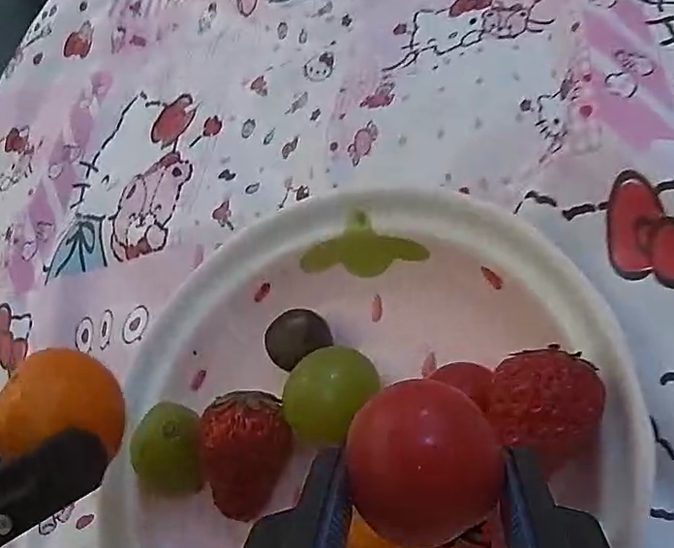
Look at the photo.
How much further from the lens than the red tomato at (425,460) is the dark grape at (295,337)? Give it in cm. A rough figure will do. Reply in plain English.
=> The dark grape at (295,337) is more remote from the camera than the red tomato at (425,460) by 11 cm.
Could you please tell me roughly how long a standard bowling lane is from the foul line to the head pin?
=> It is about 18.3 metres, or 60 feet, from the foul line to the head pin.
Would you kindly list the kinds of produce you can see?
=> Strawberries, tomatoes, green grapes, a dark grape and orange fruit.
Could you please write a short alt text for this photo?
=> A gripper holds a round red tomato over a plate of strawberries and grapes on a cartoon-patterned tablecloth.
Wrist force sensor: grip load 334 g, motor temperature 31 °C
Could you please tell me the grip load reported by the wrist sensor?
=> The reported grip load is 334 g.
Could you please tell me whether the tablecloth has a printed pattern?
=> Yes, it does.
